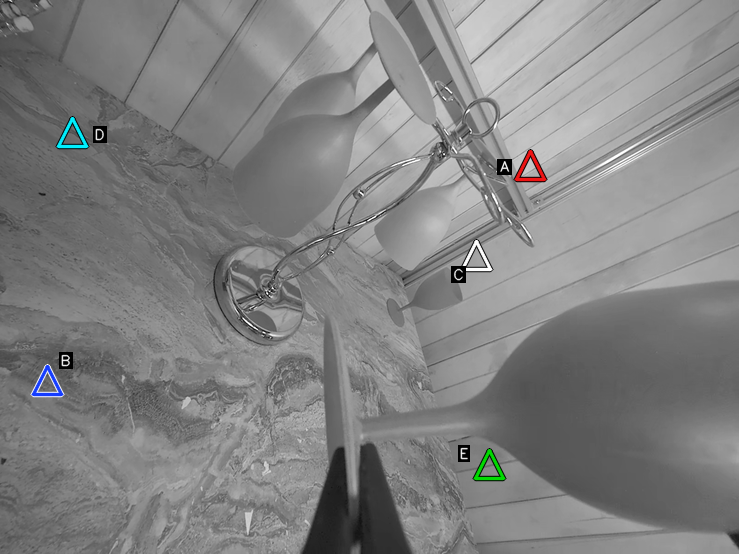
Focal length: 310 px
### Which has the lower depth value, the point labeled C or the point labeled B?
the point labeled B

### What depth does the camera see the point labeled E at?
~0.744 m

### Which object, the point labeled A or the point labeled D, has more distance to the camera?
the point labeled A

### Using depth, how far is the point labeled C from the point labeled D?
~0.863 m

